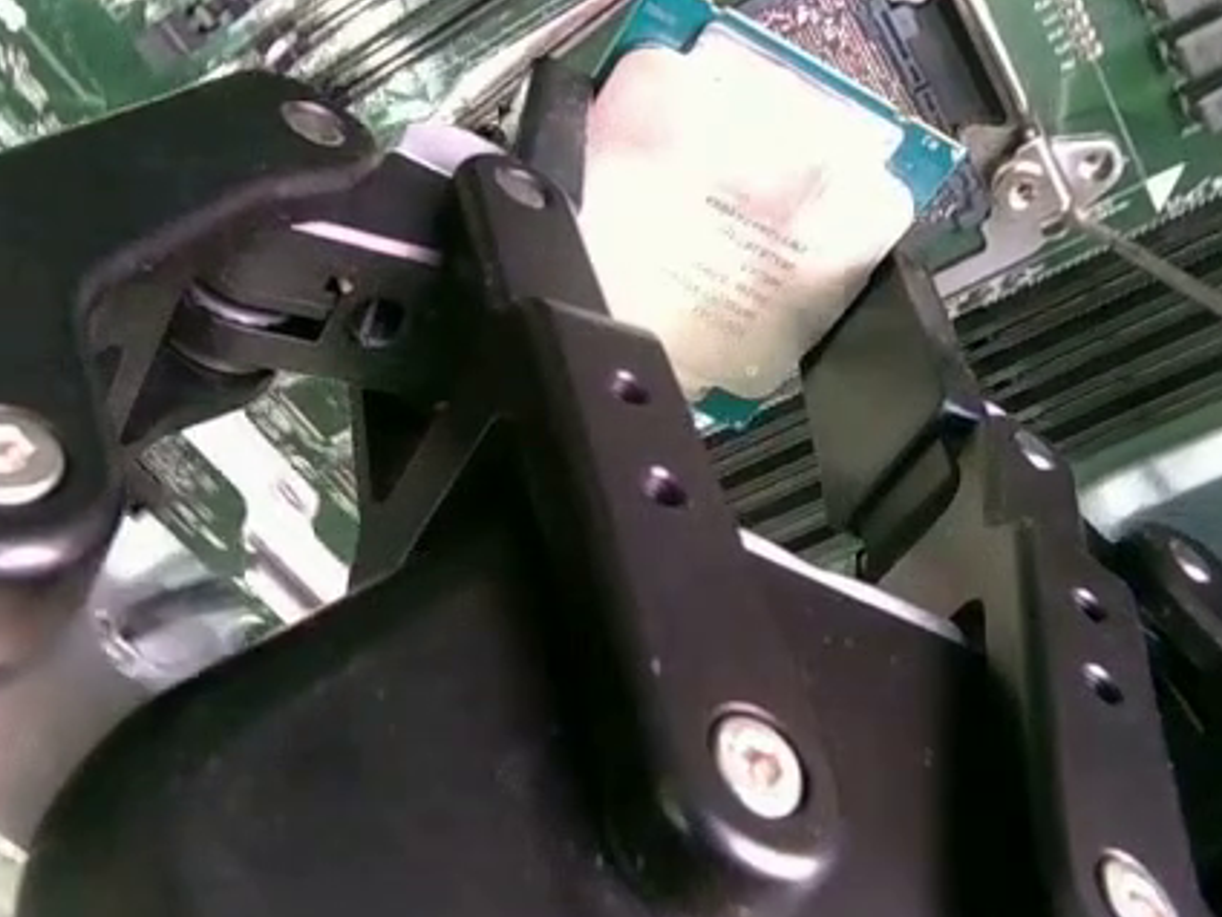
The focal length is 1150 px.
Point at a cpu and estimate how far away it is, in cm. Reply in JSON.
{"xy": [742, 203], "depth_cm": 14.3}
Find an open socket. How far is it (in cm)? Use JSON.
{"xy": [892, 27], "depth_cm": 17.3}
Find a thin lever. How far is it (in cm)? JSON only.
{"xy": [1214, 304], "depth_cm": 19.8}
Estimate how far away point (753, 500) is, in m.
0.221
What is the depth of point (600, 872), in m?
0.060
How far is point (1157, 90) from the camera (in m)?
0.180
